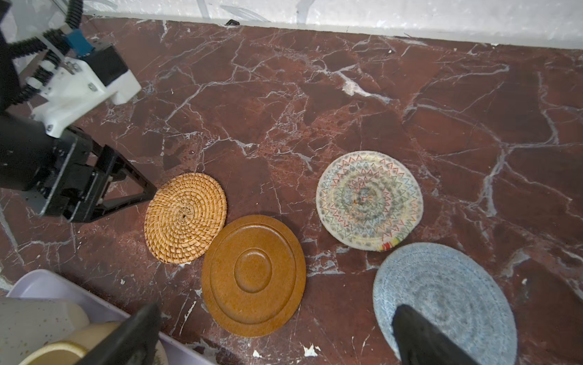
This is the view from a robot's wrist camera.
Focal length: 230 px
Pixel <89, 8> and pixel <489, 204> differ in depth, and the closer of them is pixel <489, 204>.
From where the picture was taken, pixel <169, 113> is about 35.1 cm away.
Of pixel <549, 39> and pixel <141, 247>, the more distant from the viewpoint is pixel <549, 39>.
Looking through the camera, pixel <330, 313> is about 22.6 cm away.
From the lens, pixel <293, 76> is about 34.9 cm away.
